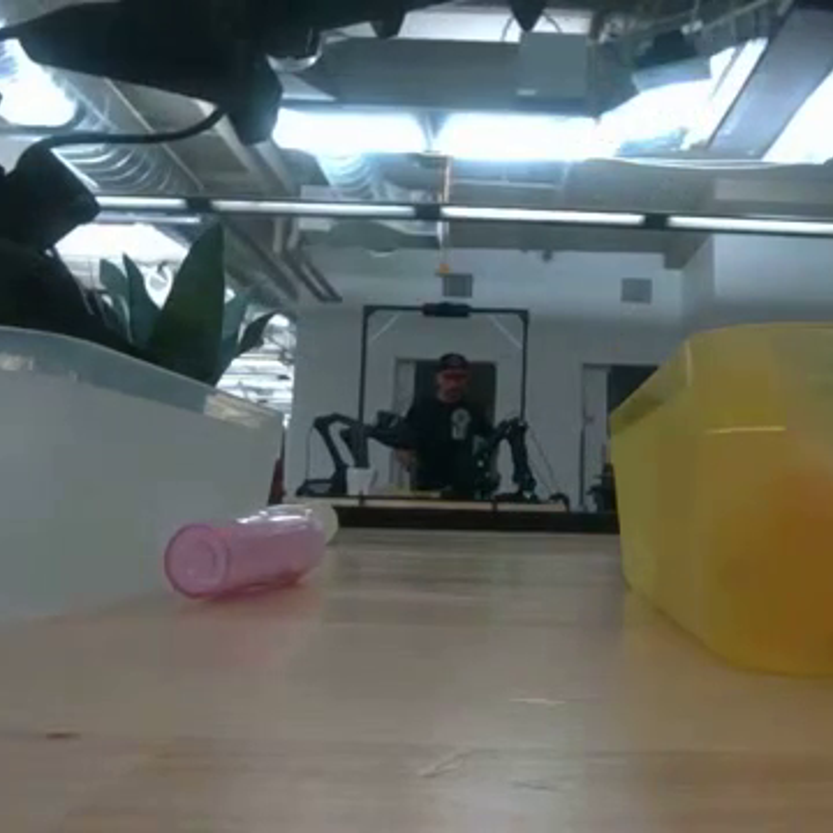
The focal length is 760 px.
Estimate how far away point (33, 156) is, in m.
0.396
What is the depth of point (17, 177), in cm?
39.3
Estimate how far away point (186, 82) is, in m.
0.312
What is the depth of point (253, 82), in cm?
36.3
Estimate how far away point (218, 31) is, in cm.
32.2
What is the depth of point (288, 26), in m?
0.312
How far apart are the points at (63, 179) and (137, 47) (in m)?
0.137
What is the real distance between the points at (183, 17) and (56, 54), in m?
0.054
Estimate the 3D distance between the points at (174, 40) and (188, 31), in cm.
0.8
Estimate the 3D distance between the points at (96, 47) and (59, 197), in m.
0.137
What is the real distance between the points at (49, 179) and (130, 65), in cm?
13.9
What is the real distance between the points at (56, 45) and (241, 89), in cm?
9.6
